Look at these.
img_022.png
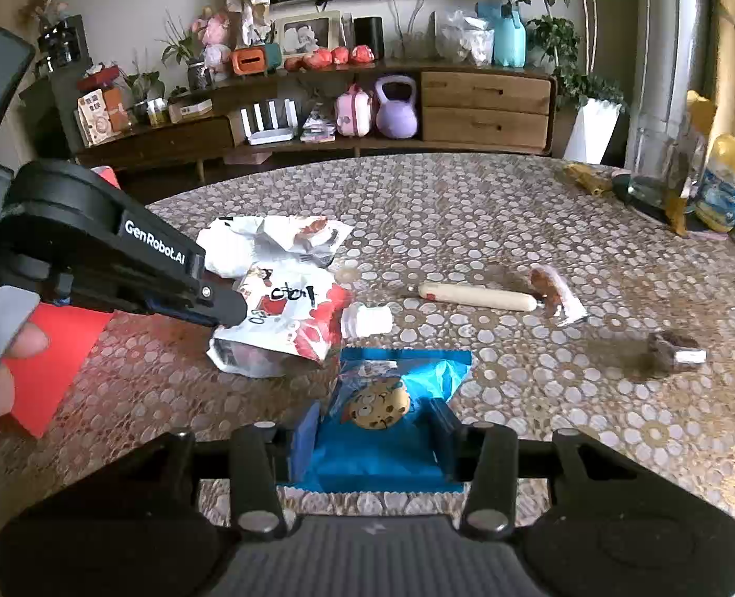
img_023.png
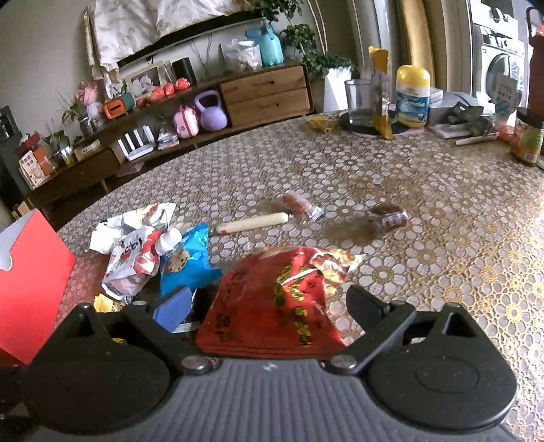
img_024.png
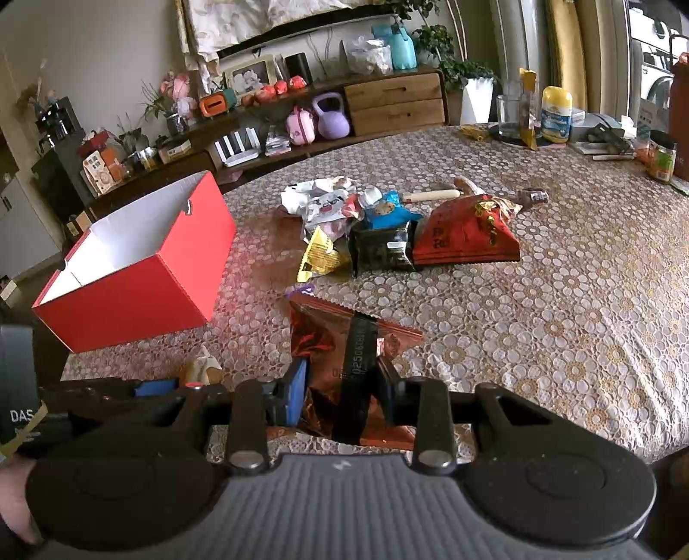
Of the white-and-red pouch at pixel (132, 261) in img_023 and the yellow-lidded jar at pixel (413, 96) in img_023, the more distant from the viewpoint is the yellow-lidded jar.
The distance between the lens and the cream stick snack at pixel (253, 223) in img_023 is 27.8 cm.
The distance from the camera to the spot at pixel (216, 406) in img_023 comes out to 4.3 cm.
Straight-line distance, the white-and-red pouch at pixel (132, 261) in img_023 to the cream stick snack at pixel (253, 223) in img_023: 13.7 cm.
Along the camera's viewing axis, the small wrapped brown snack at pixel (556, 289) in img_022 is 24.6 cm out.
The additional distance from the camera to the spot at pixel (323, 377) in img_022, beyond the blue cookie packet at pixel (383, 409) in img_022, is 9.8 cm.
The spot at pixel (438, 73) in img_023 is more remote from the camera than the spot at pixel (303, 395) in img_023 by 101.5 cm.
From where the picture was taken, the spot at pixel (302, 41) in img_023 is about 127.5 cm away.
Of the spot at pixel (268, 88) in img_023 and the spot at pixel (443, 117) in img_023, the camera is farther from the spot at pixel (268, 88) in img_023.
